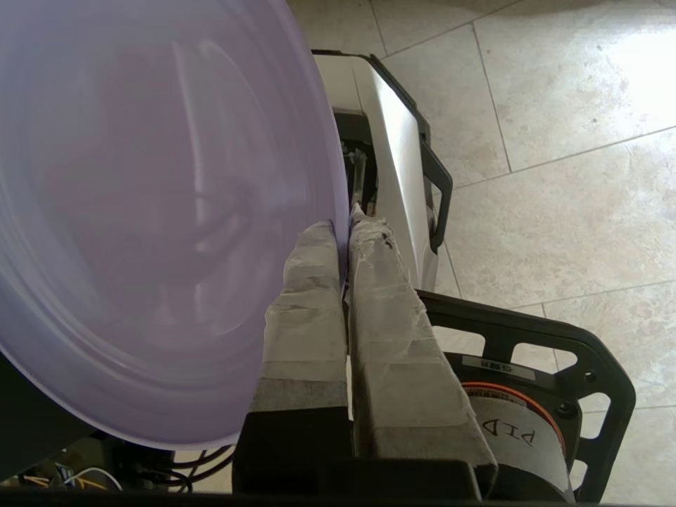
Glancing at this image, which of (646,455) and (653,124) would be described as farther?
(646,455)

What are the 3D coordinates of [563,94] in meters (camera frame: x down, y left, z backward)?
(-0.324, -0.456, -0.949)

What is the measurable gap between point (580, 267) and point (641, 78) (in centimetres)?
40.8

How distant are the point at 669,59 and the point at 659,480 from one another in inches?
41.51

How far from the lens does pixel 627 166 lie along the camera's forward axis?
3.189 feet

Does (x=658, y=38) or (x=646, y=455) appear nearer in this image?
(x=658, y=38)

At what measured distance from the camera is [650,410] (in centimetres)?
117.2

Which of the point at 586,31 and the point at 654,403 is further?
the point at 654,403

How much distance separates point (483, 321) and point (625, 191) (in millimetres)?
868

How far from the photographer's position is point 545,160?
1.008m

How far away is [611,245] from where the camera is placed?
104.1 cm

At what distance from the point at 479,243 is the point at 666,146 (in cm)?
40.5

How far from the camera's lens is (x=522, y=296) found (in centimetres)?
114.2

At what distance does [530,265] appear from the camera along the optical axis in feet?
3.633

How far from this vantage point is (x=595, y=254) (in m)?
1.058

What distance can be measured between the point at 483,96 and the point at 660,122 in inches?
13.29

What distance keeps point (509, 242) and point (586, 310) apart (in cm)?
24.7

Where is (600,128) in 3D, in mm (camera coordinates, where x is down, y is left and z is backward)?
(-255, -532, -958)

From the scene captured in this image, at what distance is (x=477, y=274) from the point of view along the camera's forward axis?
1.150 meters

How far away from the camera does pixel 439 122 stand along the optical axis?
1.031m

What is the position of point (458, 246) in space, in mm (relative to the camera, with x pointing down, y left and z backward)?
(-17, -291, -1135)
